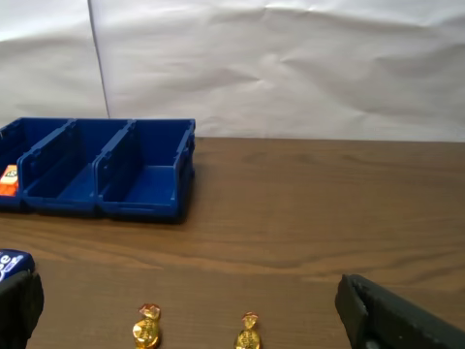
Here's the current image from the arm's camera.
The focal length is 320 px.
<question>Turning the picture a quarter turn counterclockwise, is the blue mint pack then above or below the gold candy at (x=146, y=330)?</question>
<answer>Below</answer>
<question>Sorting by position in the frame with the lowest in the image listed first, which of the blue mint pack or the gold candy at (x=146, y=330) comes first?</question>
<answer>The gold candy</answer>
<question>If a box is put right beside the blue mint pack on its left-hand side in the picture, is it horizontally closer to the gold candy at (x=146, y=330) than the blue mint pack is?</question>
<answer>No</answer>
